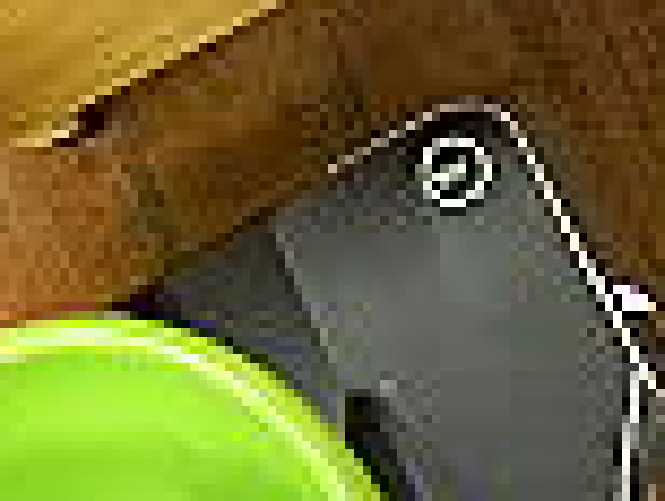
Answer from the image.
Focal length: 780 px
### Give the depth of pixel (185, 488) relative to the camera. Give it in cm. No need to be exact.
Roughly 18 cm from the viewpoint.

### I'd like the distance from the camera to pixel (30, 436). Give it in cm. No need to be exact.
The depth is 17 cm.

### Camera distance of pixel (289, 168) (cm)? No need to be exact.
98 cm from the camera.

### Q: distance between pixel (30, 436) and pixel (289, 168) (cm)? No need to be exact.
I'd say 83 cm.

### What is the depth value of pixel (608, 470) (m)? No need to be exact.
It's about 0.58 m away.

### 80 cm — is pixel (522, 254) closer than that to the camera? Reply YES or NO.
YES.

